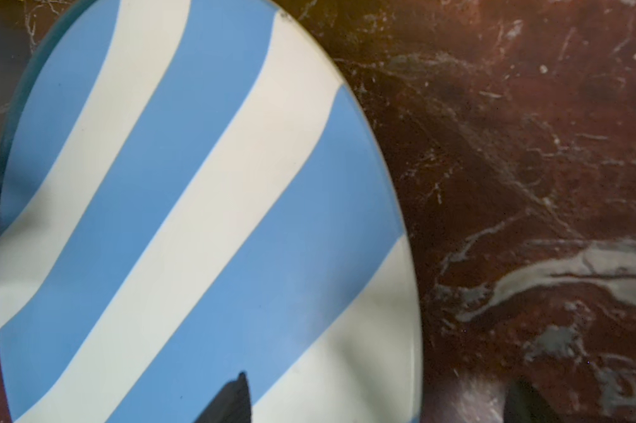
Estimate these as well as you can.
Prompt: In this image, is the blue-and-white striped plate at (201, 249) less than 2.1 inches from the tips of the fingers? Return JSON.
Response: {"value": false}

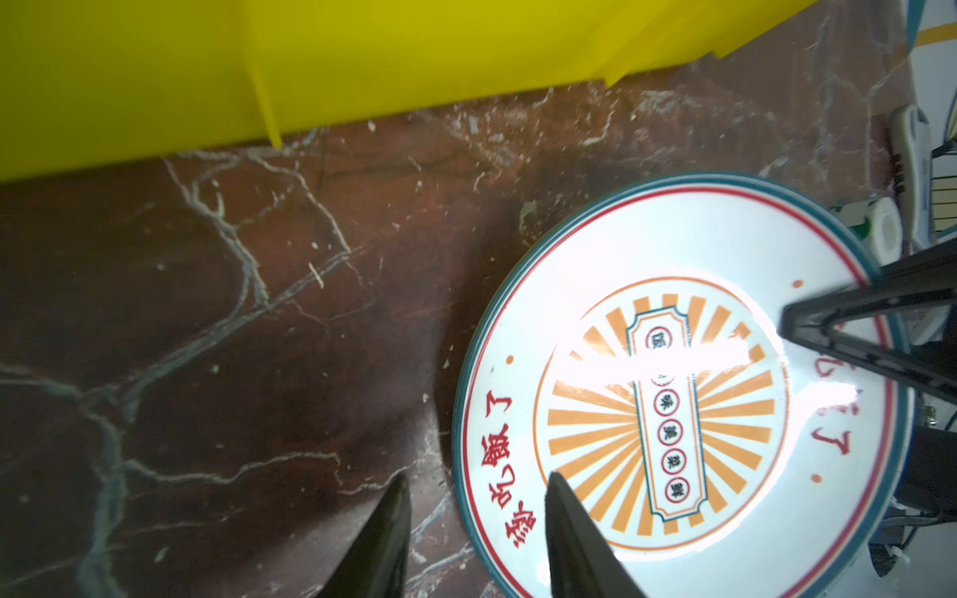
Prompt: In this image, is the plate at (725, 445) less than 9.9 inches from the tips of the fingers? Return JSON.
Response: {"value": true}

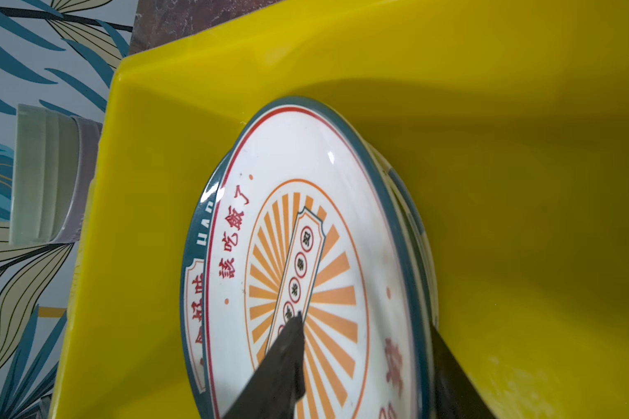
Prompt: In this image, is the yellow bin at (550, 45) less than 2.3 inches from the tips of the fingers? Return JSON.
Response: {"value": false}

